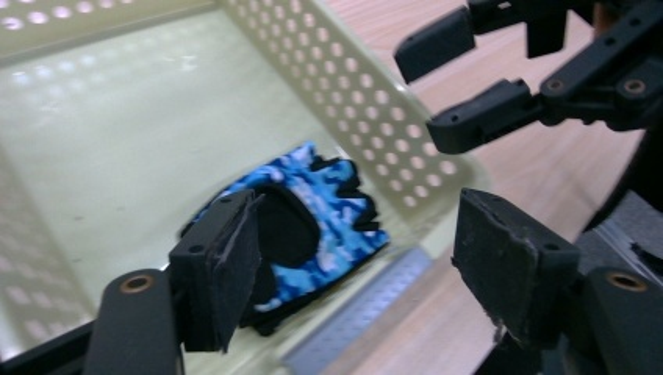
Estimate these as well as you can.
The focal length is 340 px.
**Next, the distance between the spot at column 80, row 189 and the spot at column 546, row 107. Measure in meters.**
0.254 meters

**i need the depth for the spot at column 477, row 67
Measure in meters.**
0.371 meters

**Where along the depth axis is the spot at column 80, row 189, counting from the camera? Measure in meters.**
0.209 meters

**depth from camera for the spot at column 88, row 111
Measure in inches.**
9.2 inches

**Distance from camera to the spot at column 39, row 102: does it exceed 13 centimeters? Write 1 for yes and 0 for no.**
1

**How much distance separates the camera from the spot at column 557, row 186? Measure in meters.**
0.319 meters

